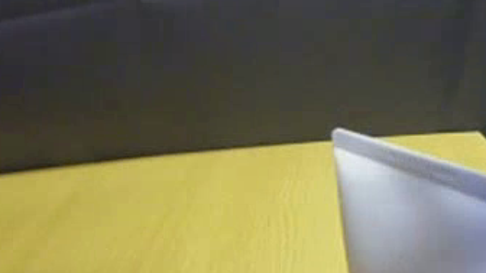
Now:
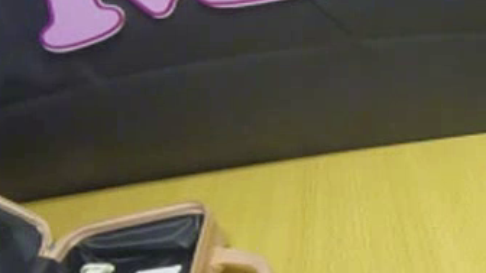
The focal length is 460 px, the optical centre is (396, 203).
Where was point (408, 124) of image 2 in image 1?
[221, 124]
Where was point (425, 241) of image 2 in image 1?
out of view
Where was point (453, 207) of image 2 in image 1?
[233, 245]
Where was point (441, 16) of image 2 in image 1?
out of view
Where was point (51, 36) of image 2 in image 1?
out of view
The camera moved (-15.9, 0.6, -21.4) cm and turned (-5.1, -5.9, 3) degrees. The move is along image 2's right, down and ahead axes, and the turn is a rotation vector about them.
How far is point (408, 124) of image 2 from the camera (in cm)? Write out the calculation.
Match in image 1: (221, 124)
Lens distortion: too large to triangulate
Depth ≈ 66.8 cm
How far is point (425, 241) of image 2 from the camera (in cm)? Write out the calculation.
Match in image 1: out of view, so can't triangulate
Depth ≈ 51.2 cm
